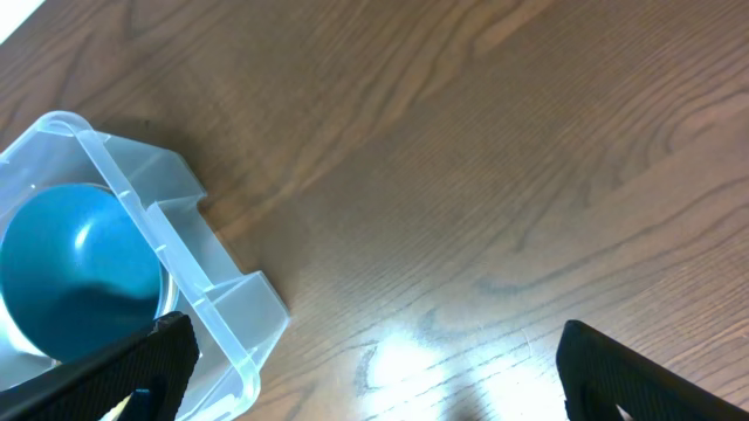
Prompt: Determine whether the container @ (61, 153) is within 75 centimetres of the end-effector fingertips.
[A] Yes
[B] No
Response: A

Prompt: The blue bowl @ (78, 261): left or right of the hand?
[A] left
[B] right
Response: A

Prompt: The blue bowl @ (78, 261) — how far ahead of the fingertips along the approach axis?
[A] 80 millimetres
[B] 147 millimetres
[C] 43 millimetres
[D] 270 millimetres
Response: D

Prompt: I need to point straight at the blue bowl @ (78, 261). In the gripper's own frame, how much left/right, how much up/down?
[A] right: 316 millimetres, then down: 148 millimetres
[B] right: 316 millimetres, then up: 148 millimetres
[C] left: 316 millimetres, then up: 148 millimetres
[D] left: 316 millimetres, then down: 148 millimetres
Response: D

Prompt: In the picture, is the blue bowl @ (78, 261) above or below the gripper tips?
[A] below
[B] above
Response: B

